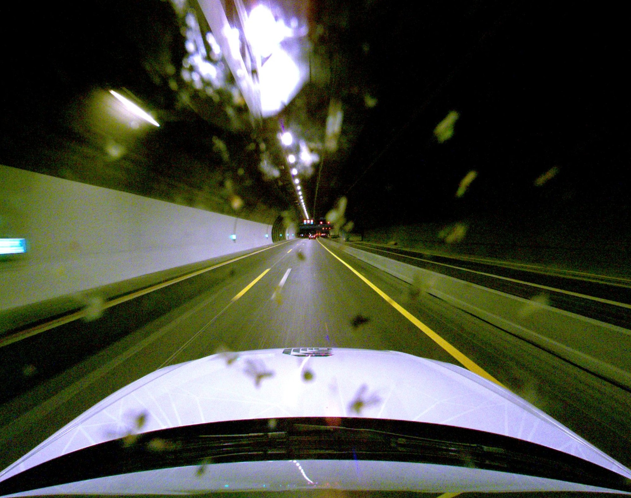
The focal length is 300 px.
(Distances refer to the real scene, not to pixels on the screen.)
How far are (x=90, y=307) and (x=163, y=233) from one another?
7.30m

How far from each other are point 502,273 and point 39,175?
13994 mm

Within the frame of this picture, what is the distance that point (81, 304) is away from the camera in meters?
6.49

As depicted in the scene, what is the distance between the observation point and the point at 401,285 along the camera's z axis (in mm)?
8926

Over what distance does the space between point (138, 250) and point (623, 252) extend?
55.1 ft

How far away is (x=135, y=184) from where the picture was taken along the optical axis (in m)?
10.4

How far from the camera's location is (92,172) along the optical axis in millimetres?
8224

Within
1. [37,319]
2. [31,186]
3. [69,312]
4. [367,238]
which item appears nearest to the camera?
[37,319]

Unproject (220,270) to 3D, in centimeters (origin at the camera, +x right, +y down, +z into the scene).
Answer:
(-413, 91, 1303)

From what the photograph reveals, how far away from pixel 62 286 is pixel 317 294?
647 cm

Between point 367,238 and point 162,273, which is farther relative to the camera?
point 367,238

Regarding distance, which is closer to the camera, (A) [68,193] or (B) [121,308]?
(B) [121,308]

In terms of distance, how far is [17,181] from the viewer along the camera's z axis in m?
6.27

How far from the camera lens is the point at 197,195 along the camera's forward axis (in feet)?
52.2

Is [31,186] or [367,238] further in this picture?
[367,238]

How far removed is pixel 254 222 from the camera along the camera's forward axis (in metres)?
34.5

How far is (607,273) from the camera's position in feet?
32.9

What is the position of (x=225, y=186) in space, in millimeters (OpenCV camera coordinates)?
(-5798, -3944, 19049)

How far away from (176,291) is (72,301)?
2.27 m

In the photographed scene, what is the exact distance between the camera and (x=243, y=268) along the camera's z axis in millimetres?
13788

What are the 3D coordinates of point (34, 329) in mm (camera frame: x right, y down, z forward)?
(-4712, 1322, 4961)

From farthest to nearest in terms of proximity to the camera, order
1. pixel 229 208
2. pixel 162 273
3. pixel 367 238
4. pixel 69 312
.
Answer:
pixel 367 238, pixel 229 208, pixel 162 273, pixel 69 312

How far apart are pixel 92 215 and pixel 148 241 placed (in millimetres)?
3341
